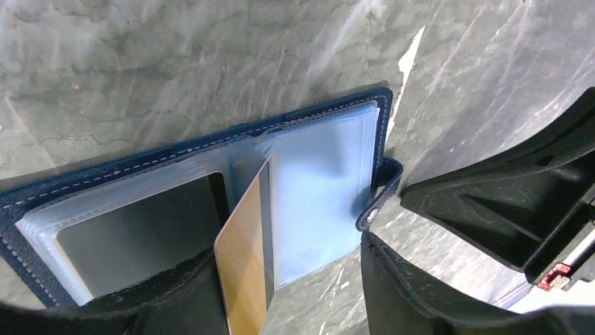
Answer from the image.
Horizontal alignment with the blue wallet at (335,175) requires moving which way, left or right?
Answer: Right.
What is the depth gap between the gripper fingertips and the blue wallet at (335,175), along the approach direction only? No need to be exact.
Answer: About 0.04 m.
